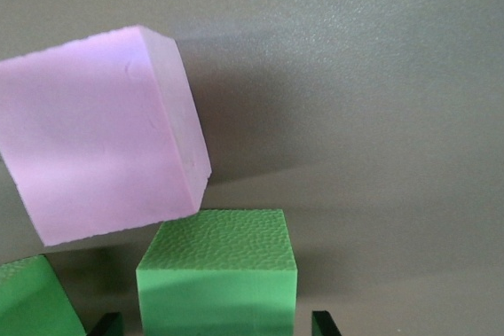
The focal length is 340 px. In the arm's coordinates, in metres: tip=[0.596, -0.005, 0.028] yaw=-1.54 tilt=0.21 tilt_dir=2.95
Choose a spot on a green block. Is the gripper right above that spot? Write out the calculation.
Green block: at (218, 303)
Going straight down, the gripper lands at: (218, 318)
Offset right in the image ~ 0.004 m
Offset up in the image ~ 0.026 m
Image right, in the arm's axes = (cos(yaw), sin(yaw)) = (cos(-1.54), sin(-1.54)) = (0.031, -1.000)
Image up, in the arm's axes = (-sin(yaw), cos(yaw)) = (1.000, 0.031)
Move = offset right * image right + offset up * image up = 0.004 * (0.031, -1.000) + 0.026 * (1.000, 0.031) = (0.026, -0.003) m
Target = tip + move = (0.596, -0.005) + (0.026, -0.003) = (0.622, -0.008) m
Length of the move = sqrt(0.026**2 + (-0.003)**2) = 0.026 m
Lined up (within 0.02 m)? 0.026 >= 0.02, so no
